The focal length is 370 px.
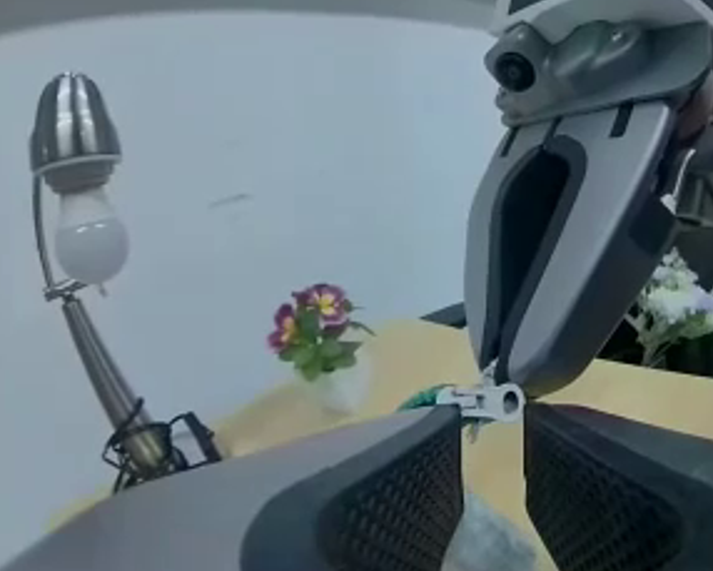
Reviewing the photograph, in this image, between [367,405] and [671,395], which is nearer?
[671,395]

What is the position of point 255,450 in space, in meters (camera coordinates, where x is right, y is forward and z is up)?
(-0.127, 0.469, -0.196)

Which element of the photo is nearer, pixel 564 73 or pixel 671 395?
pixel 564 73

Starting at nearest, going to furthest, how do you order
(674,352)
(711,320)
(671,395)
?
(671,395) → (711,320) → (674,352)

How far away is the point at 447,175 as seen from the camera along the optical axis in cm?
100.6

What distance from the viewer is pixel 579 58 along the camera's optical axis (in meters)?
0.099

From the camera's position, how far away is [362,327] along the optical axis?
0.471 metres

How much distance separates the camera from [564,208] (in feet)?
0.356

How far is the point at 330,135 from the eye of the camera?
0.789m

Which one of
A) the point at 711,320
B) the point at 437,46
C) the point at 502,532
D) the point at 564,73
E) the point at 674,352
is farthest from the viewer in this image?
the point at 437,46

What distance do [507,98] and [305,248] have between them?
2.214 ft

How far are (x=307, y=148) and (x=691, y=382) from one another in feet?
2.487

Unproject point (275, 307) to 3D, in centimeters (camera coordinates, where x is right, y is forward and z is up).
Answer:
(-15.7, 77.5, -4.4)

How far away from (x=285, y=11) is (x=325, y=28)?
98 mm

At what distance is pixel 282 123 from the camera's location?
0.728 m

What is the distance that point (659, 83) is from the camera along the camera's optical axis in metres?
0.078

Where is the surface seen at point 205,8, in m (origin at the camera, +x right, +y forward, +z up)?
(-0.312, 0.601, 0.479)

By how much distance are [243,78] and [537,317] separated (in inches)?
29.07

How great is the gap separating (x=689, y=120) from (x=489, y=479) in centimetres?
31.6

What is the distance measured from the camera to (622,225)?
9.0cm

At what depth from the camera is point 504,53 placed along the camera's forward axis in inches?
4.76

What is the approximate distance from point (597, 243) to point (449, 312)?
740 mm

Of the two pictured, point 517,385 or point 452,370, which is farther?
point 452,370
